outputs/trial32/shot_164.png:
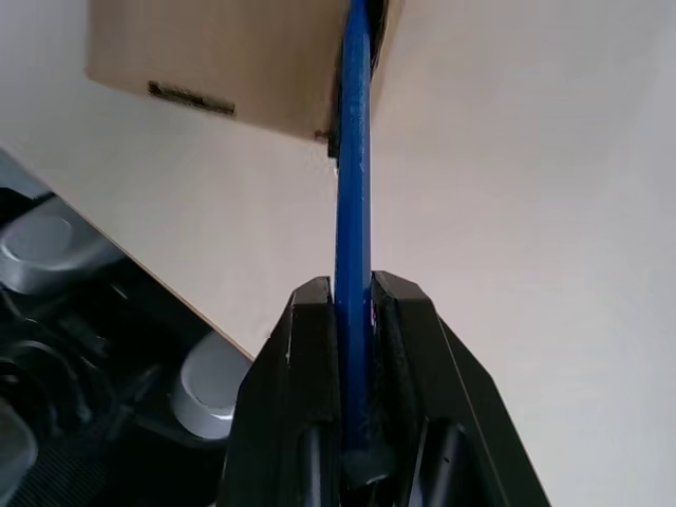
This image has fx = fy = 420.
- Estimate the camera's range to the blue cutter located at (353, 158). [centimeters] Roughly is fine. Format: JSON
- {"value_cm": 9}
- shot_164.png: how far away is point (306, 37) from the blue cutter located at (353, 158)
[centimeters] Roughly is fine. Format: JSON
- {"value_cm": 4}
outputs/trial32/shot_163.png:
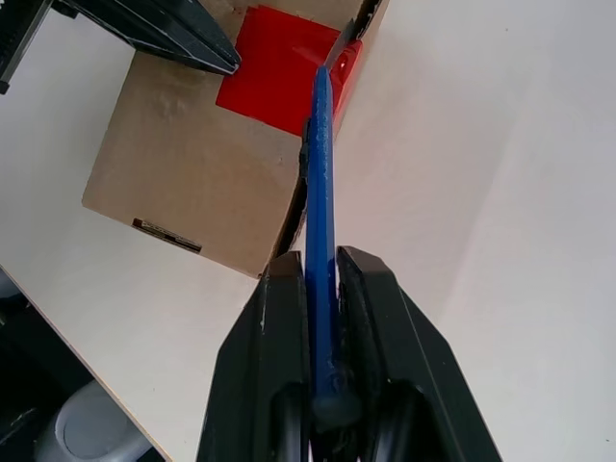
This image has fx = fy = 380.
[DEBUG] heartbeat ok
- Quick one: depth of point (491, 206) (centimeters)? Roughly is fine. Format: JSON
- {"value_cm": 21}
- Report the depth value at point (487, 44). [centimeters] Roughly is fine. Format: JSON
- {"value_cm": 21}
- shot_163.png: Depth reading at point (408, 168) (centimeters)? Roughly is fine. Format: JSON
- {"value_cm": 21}
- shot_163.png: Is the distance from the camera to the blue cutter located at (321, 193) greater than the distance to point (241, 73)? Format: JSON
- {"value": false}
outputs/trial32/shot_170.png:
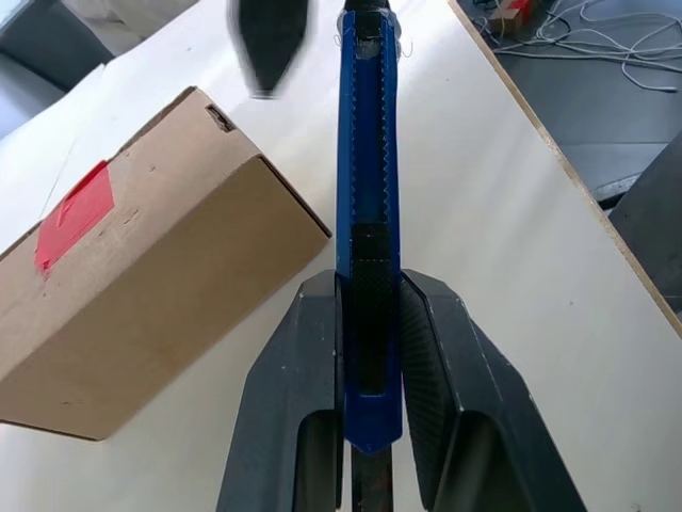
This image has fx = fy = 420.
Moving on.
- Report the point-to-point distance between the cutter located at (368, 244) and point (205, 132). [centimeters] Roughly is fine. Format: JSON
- {"value_cm": 13}
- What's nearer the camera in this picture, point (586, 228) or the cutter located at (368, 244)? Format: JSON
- {"value": "cutter located at (368, 244)"}
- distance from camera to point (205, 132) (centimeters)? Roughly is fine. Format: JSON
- {"value_cm": 19}
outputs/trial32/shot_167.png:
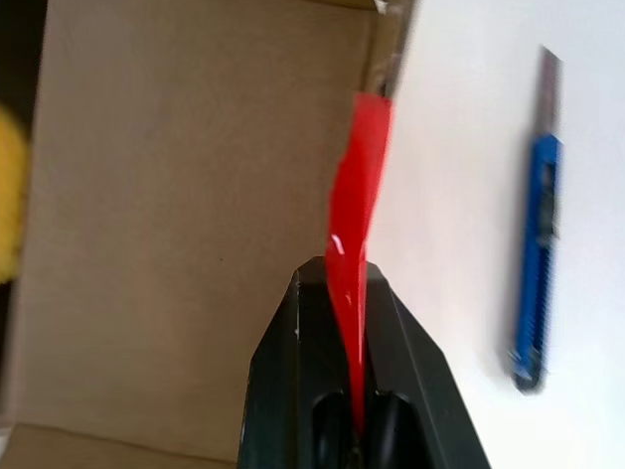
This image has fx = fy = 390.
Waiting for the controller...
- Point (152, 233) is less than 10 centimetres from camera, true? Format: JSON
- {"value": false}
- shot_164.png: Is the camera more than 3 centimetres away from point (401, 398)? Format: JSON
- {"value": true}
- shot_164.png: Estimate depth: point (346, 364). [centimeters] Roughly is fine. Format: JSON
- {"value_cm": 7}
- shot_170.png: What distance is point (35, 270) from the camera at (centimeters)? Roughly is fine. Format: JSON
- {"value_cm": 20}
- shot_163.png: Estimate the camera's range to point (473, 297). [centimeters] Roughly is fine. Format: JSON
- {"value_cm": 21}
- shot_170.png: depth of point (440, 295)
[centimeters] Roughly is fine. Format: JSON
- {"value_cm": 8}
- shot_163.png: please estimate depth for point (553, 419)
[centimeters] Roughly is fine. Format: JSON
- {"value_cm": 20}
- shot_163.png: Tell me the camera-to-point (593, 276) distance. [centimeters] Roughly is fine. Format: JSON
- {"value_cm": 20}
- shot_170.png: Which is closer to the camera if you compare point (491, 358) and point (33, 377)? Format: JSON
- {"value": "point (491, 358)"}
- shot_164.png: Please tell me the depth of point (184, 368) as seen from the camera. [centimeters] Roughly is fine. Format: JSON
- {"value_cm": 36}
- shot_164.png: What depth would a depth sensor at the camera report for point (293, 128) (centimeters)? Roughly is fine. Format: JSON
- {"value_cm": 12}
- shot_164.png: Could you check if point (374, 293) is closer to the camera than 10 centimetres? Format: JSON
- {"value": true}
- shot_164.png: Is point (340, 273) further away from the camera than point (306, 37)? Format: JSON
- {"value": false}
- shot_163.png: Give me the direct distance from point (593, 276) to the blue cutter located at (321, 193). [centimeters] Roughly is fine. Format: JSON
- {"value_cm": 19}
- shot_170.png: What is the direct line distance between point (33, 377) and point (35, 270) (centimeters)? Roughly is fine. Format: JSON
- {"value_cm": 6}
